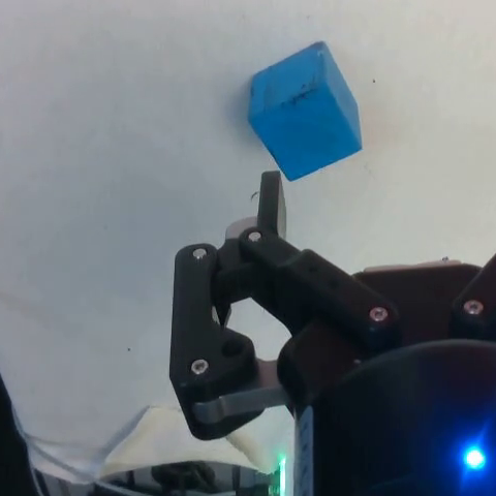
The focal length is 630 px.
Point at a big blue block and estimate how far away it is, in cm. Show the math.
Position in the image: (303, 105)
Endpoints: (278, 63), (328, 163)
Apparent span = √((328 - 278)² + (163 - 63)²) = 112 px
Actual span ≈ 6.6 cm
Distance = focal length · actual span / apparent span = 630 · 6.6 / 112 = 37.1 cm
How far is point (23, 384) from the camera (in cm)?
59.5
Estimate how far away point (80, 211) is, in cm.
45.2
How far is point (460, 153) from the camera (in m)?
0.421
